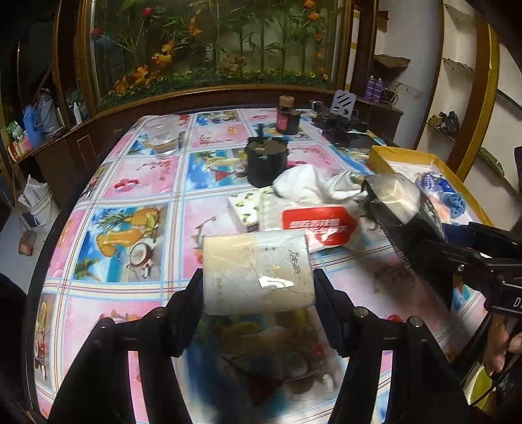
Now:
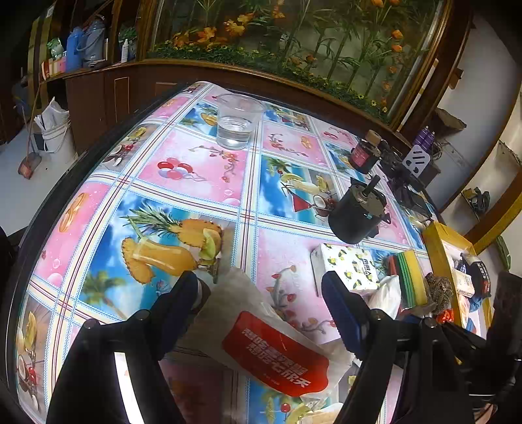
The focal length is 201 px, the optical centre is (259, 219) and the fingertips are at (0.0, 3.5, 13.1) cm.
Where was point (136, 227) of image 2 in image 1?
[104, 226]
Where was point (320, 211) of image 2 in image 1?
[239, 174]
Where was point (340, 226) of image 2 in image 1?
[254, 177]
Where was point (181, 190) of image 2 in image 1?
[131, 196]
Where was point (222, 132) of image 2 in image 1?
[156, 149]
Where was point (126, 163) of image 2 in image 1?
[94, 192]
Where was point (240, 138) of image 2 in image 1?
[170, 147]
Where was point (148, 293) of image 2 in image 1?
[113, 261]
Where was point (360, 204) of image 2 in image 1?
[256, 152]
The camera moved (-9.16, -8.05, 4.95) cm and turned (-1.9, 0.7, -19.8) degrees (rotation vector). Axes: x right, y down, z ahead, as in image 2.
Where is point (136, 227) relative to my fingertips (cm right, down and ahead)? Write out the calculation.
Match in image 1: (104, 226)
Lens distortion: too large to triangulate
Depth ≈ 16.9 cm
Right of the camera ≈ -12.0 cm
Down from the camera ≈ 0.8 cm
Offset = (right, down, depth) - fingertips = (-12.0, 0.8, 16.9) - (0.0, 3.5, 13.1) = (-12.0, -2.7, 3.8) cm
Between the fingers? no
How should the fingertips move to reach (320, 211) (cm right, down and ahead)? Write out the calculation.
Match in image 1: (239, 174)
Lens distortion: small
Corrected for the turn = (239, 174) rotated by (1.9, -0.7, 19.8) degrees = (254, 162)
Parallax in x = 254 - 320 = -66 px
Pixels from centre = 254 - 259 = -5 px
Depth = (focal length * move right - pixels from centre * move ahead) / parallax = (201 * (-9.16) - (-5) * 4.95) / (-66) = (-1841.16 - (-24.75)) / (-66) = -1816.41 / (-66) = 27.5 cm
Right of the camera ≈ 8.6 cm
Down from the camera ≈ -1.1 cm
Offset = (right, down, depth) - fingertips = (8.6, -1.1, 27.5) - (0.0, 3.5, 13.1) = (8.6, -4.6, 14.4) cm
Between the fingers? no
